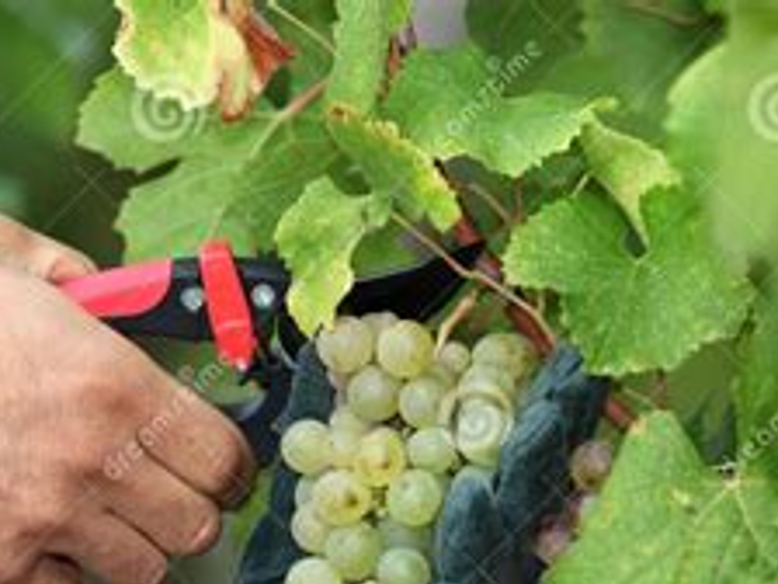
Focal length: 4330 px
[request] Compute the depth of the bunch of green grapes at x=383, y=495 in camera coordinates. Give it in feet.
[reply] 4.1 feet
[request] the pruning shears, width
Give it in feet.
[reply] 0.2 feet
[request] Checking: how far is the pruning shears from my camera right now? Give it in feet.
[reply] 4.2 feet
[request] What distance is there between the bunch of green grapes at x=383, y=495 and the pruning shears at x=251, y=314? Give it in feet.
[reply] 0.2 feet
